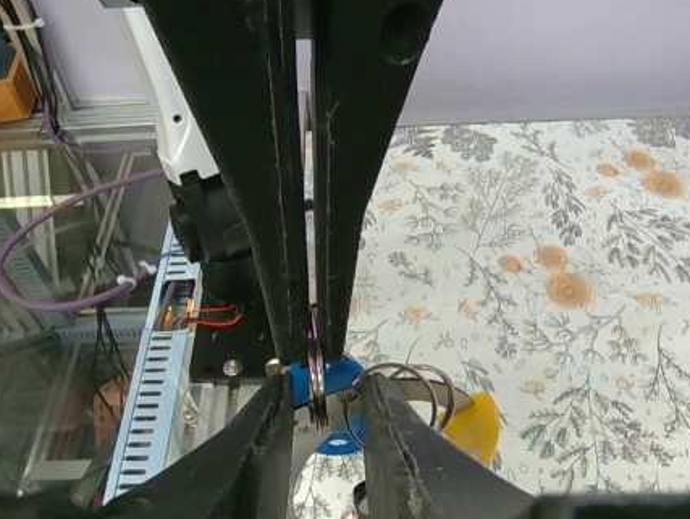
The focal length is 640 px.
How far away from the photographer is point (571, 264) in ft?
1.86

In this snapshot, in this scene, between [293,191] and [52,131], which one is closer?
[293,191]

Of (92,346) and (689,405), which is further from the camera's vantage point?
(92,346)

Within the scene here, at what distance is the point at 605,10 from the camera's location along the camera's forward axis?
697 mm

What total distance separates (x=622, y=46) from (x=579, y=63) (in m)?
0.05

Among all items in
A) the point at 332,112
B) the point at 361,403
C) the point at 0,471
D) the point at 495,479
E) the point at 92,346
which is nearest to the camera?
the point at 495,479

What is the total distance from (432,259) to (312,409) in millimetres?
445

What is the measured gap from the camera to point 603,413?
0.47 m

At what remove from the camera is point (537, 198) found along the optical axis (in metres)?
0.63

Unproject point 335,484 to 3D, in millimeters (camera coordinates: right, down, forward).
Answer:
(-7, 158, 435)

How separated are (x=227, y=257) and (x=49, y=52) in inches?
15.80

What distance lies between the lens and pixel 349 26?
9.6cm

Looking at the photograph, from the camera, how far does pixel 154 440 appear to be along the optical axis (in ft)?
1.51

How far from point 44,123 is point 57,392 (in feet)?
1.25

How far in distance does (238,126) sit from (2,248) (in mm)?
599

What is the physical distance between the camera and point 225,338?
51.4 cm

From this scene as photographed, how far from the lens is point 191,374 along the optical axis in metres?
0.49

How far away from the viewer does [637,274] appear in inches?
21.96

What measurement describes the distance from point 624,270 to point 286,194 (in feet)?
1.68

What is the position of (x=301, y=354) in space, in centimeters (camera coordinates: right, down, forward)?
(-1.0, 2.2, 14.2)

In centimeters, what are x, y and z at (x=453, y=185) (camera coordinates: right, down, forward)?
(10.9, -7.4, 64.7)

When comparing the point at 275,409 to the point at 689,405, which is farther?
the point at 689,405

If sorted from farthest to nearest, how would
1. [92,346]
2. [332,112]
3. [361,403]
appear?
[92,346] > [361,403] > [332,112]
